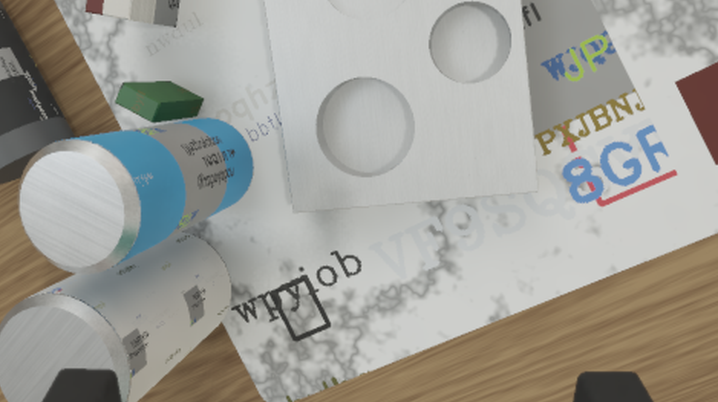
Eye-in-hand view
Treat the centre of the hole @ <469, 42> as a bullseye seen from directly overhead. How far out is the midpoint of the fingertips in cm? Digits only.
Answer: 7.1
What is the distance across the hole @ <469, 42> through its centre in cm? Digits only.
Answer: 3.8
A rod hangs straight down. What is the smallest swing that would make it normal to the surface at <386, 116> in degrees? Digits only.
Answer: 0
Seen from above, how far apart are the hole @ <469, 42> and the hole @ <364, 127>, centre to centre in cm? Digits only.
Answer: 6.5
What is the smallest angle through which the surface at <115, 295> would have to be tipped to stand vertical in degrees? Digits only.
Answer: 0
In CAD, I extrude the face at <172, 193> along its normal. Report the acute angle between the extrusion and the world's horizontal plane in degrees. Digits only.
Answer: 0
